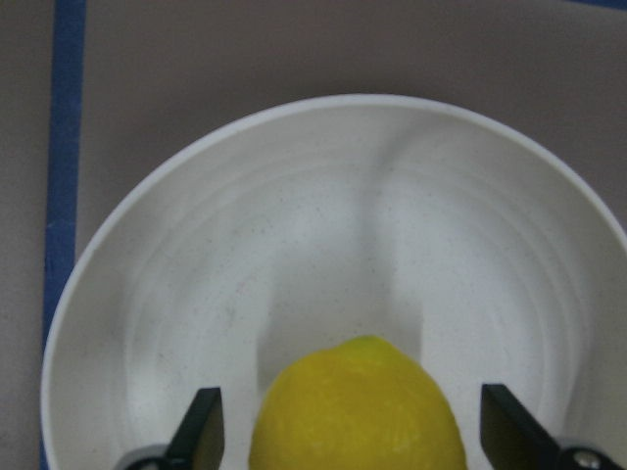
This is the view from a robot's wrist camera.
Q: How far off is the surface at (184, 405) from whoever took this picture?
A: 16.3 cm
Q: Looking at this photo, what's the depth of the surface at (232, 193)?
A: 14.8 cm
Q: Which is more close to camera, the surface at (197, 401) or the surface at (174, 395)?
A: the surface at (197, 401)
